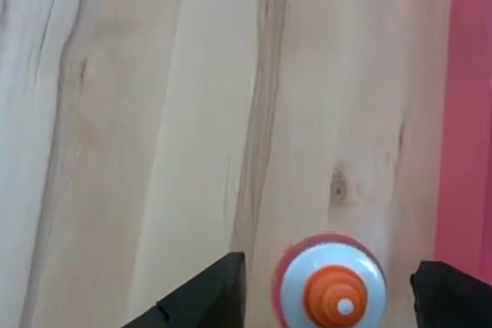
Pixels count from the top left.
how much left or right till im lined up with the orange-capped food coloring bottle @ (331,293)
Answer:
left: 0.001 m
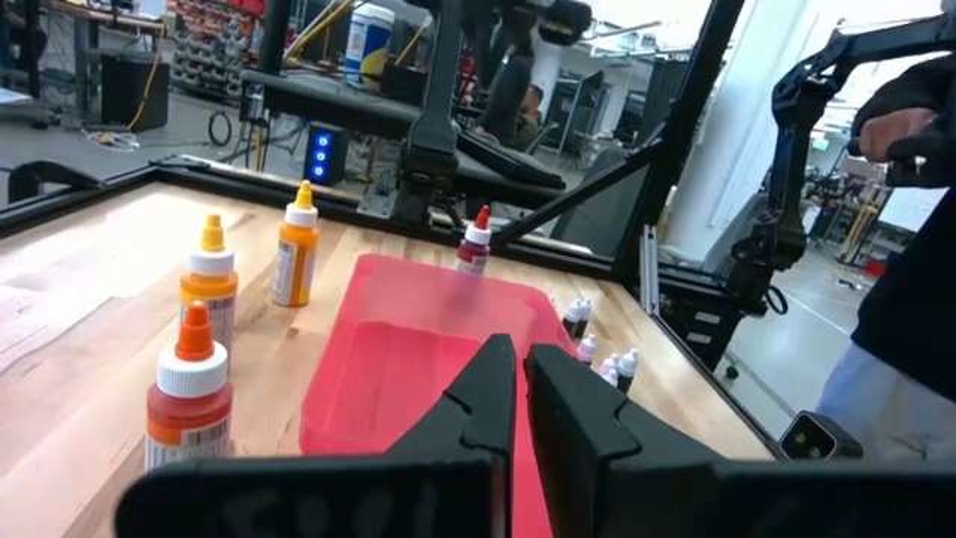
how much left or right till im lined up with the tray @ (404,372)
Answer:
left: 0.077 m
